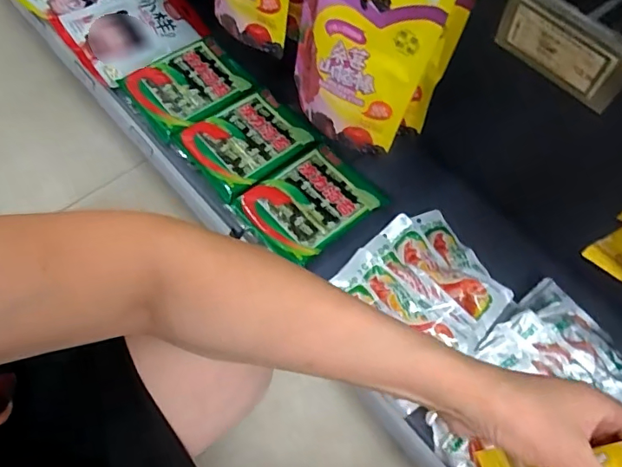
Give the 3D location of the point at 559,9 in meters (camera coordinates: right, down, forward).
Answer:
(0.140, -0.127, 0.289)

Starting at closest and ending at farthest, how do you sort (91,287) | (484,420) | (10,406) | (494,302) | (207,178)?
1. (91,287)
2. (484,420)
3. (10,406)
4. (494,302)
5. (207,178)

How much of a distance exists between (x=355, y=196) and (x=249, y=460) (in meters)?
0.398

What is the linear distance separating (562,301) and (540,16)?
0.498 m

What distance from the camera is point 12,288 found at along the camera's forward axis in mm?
226

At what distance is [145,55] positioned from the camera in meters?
0.803

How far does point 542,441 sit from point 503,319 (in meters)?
0.386

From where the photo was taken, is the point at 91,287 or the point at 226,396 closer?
the point at 91,287

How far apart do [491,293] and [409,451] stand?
0.741 ft

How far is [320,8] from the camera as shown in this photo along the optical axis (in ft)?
1.613

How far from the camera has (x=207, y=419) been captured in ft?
1.161

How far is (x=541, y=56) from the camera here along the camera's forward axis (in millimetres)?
315

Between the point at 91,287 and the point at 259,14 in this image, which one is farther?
the point at 259,14

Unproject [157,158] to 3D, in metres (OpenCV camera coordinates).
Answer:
(-0.233, -0.114, 0.746)

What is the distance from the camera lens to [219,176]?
28.04 inches

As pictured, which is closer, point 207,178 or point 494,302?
point 494,302

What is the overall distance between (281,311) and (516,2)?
231mm

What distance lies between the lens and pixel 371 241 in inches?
27.19

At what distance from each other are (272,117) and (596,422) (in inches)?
23.61

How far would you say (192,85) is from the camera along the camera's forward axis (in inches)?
30.75

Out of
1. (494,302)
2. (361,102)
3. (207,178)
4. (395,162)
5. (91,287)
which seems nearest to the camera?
(91,287)

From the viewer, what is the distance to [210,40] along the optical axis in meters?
0.809

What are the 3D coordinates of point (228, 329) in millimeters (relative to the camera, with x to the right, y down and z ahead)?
(-50, 58, 299)
